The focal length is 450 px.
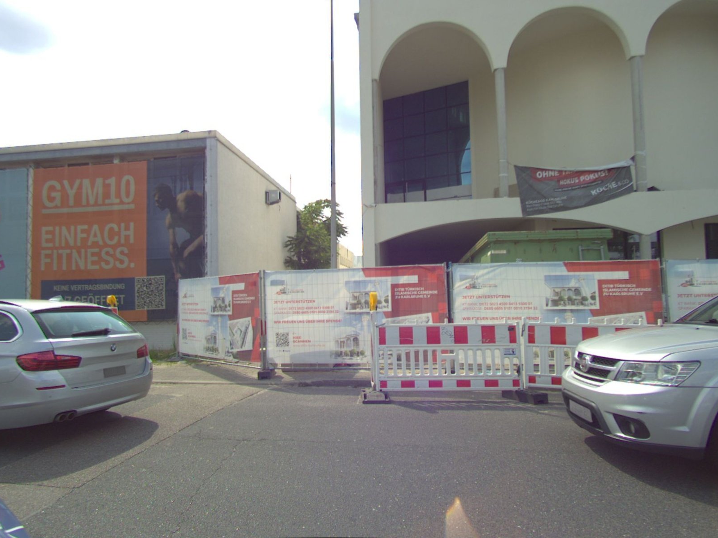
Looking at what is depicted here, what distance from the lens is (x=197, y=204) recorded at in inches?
641

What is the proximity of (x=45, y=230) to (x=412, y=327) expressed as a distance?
634 inches

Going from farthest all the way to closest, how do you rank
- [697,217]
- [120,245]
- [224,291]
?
[120,245], [697,217], [224,291]

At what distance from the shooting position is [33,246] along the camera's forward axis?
1688 cm

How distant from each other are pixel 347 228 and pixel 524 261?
21727 mm

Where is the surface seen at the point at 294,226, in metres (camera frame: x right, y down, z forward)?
(-3.97, -2.57, 27.37)

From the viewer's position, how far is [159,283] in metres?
16.3

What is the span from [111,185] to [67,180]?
1.93 metres

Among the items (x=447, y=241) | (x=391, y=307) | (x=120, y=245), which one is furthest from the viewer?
(x=447, y=241)

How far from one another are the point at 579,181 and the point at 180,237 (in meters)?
14.0

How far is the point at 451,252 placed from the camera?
2901 cm

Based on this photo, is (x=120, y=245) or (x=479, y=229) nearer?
(x=120, y=245)

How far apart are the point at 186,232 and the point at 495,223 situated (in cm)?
1184

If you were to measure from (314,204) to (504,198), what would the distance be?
13184 millimetres

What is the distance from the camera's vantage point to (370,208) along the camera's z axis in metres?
15.3

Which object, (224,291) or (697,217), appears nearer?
(224,291)

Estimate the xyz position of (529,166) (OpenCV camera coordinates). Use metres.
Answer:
(5.65, -3.30, 15.20)

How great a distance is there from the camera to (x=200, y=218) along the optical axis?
53.4 feet

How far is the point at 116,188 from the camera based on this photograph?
657 inches

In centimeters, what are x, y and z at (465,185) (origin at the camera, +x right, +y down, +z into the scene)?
(478, -367, 2057)

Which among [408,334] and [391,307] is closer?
[408,334]

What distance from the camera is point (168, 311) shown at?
1626 centimetres

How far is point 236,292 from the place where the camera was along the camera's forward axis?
8.98 meters
